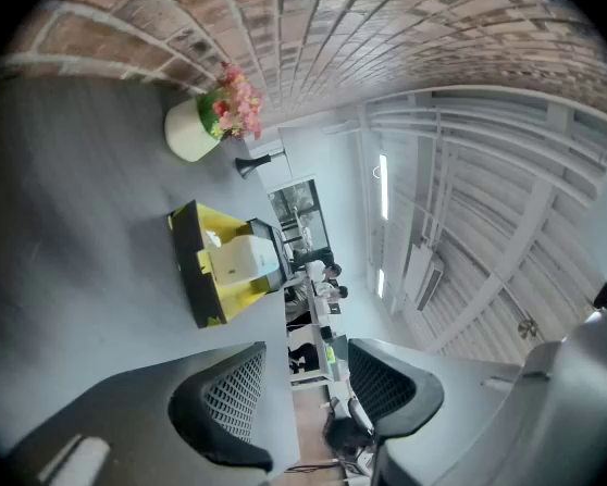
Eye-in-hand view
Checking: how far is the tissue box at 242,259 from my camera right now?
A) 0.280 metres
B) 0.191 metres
A
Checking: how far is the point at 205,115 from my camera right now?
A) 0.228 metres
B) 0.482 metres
A
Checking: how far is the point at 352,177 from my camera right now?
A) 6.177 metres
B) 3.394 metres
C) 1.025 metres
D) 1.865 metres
B
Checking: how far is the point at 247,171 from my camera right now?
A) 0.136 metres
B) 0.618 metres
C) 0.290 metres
B
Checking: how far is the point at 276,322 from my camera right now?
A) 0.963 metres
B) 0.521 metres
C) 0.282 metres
B
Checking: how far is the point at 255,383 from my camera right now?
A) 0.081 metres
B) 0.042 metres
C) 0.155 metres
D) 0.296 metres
A
